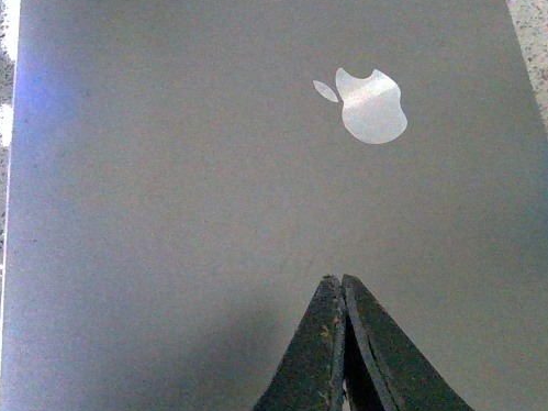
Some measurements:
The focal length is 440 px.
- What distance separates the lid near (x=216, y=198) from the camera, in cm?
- 17.0 cm.
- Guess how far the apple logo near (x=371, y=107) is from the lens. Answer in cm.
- 19.9 cm.
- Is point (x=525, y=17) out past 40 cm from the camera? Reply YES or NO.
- NO.
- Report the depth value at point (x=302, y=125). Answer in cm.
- 19.1 cm.
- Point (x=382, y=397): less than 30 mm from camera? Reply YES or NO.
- NO.
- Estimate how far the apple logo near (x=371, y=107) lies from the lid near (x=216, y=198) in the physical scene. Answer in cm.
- 8.5 cm.
